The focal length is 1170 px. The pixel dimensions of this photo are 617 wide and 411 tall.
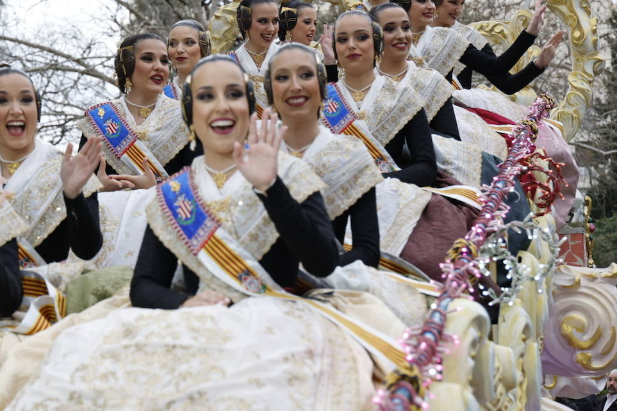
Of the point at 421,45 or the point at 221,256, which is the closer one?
the point at 221,256

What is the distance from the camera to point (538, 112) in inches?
283

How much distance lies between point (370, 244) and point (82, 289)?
1253mm

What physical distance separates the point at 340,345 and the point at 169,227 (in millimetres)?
842

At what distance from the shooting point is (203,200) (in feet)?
14.1

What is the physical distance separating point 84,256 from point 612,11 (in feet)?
63.8

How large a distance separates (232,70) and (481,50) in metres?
4.44

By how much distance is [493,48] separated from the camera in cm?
958

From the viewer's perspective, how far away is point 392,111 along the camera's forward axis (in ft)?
19.9

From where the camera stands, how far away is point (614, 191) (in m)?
28.9

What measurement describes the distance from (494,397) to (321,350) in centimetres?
76

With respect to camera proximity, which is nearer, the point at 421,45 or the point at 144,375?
the point at 144,375

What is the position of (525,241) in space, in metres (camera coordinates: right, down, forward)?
(1.08, 0.18, 5.81)

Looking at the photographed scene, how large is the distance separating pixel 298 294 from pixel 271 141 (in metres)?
0.68

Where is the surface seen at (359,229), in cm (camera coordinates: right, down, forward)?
(21, 10, 476)

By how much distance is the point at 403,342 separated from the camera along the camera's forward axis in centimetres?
365

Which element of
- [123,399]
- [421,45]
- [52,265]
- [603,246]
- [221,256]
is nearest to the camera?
[123,399]

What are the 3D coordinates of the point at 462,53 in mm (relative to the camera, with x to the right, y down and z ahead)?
(1075, -1064, 8184)

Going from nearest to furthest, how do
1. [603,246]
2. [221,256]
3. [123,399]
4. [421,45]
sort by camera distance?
[123,399] < [221,256] < [421,45] < [603,246]

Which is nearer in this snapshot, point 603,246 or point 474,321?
point 474,321

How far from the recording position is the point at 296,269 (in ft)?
14.1

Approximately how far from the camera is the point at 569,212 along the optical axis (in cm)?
867

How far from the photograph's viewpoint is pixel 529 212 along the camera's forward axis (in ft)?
20.3
